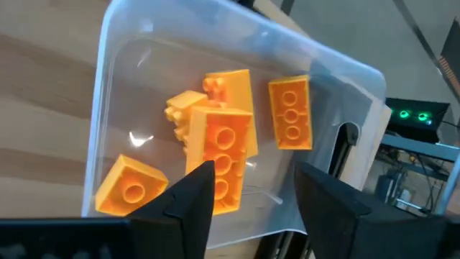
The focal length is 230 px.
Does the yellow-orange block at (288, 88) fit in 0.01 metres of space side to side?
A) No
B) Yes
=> A)
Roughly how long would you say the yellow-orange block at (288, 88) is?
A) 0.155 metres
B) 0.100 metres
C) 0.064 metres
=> C)
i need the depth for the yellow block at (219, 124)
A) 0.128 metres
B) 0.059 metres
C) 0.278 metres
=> A)
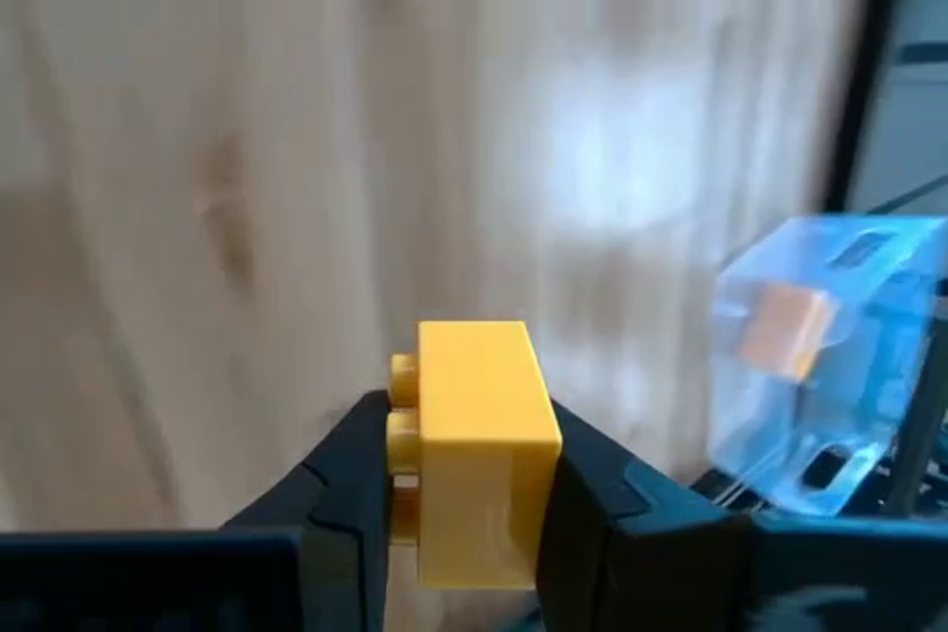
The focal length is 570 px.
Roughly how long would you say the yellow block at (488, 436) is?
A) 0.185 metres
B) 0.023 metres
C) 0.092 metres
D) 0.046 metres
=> D)
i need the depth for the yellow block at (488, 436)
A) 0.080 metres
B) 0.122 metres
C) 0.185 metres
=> A)
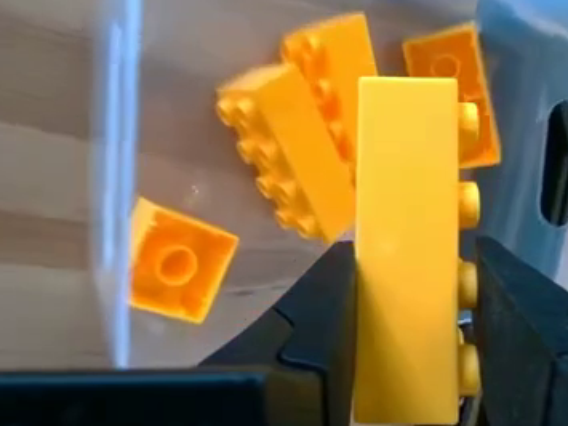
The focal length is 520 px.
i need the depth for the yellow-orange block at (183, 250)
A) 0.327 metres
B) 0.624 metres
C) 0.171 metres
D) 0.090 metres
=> C)
